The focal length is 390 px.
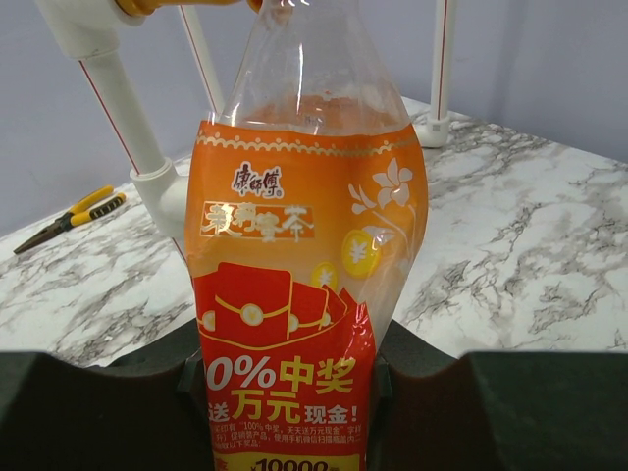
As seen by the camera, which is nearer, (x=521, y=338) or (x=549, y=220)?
(x=521, y=338)

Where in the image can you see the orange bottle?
(304, 294)

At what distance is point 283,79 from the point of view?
0.274ft

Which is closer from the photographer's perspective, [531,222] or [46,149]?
[531,222]

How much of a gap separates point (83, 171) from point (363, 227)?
2.192ft

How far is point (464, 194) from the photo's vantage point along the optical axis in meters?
0.510

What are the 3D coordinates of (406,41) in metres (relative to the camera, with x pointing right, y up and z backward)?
(0.175, 0.388, -0.746)

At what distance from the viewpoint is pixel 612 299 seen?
362 millimetres

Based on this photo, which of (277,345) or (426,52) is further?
(426,52)

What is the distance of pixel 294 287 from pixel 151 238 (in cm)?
50.3

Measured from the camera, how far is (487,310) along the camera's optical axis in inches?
14.62

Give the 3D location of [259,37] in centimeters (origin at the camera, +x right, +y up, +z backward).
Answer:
(-1.3, 4.5, -8.5)

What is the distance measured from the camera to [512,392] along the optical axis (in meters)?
0.032

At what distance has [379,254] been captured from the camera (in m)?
0.082

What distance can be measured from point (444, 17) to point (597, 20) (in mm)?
213

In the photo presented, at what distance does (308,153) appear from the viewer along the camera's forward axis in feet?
0.256

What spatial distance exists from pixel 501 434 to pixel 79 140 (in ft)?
2.299

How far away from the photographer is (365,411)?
82 millimetres
